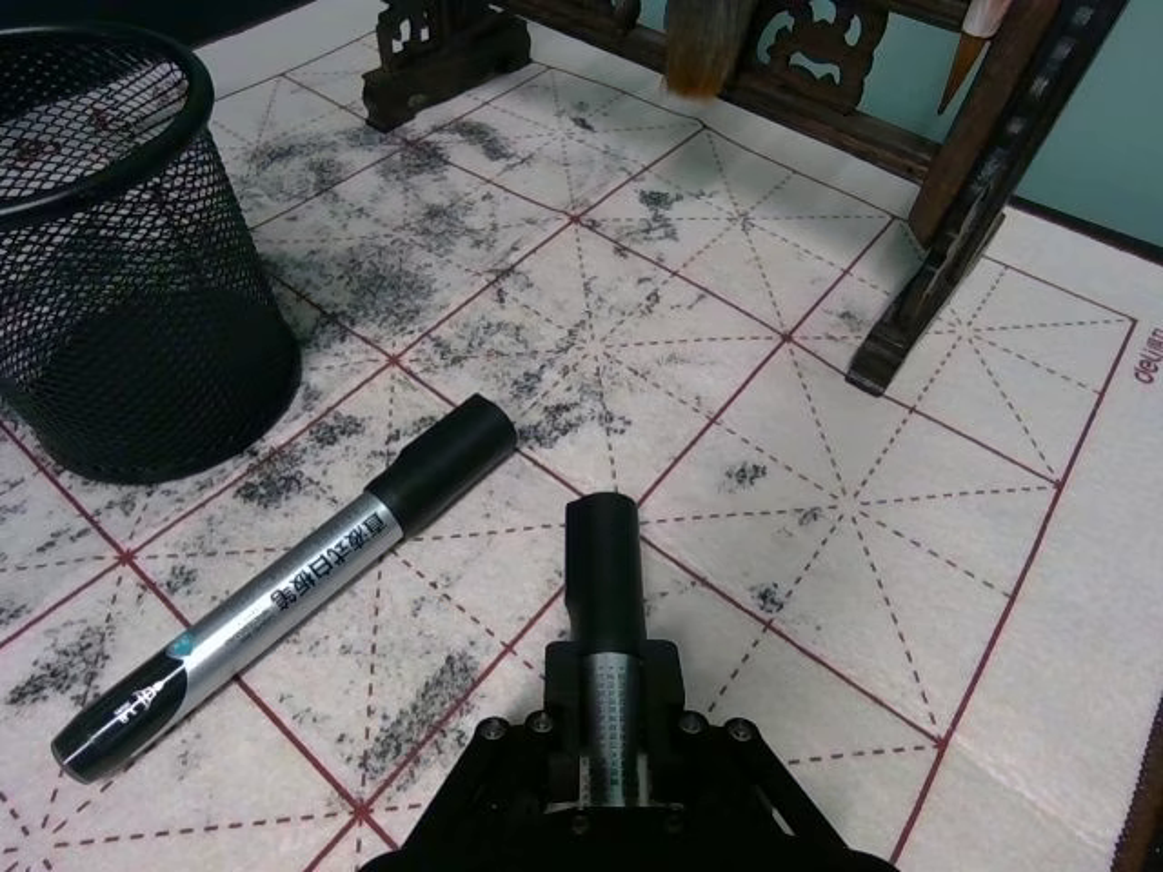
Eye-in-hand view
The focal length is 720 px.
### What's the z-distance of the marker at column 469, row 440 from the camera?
~20.9 centimeters.

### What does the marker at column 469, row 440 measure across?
~1.6 centimeters.

